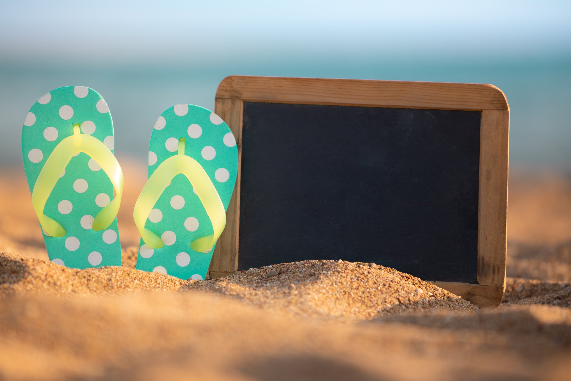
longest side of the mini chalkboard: 0.250 m
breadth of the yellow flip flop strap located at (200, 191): 0.080 m
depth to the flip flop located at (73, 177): 0.505 m
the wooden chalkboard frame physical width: 0.282 m
